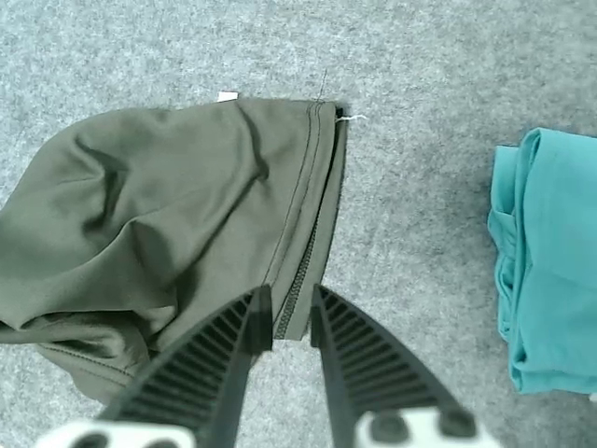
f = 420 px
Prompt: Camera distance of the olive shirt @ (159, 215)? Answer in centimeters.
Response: I'd say 27.4cm.

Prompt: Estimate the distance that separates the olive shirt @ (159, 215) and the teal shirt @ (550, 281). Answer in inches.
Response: Close to 9.1in.

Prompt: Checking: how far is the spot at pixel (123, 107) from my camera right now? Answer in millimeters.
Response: Depth: 303mm.

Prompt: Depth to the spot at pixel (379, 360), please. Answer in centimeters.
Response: The depth is 9.6cm.

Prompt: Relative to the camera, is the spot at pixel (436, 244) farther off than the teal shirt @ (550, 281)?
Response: Yes

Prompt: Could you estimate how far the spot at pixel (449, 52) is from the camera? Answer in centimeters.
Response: Somewhere near 27.3cm.

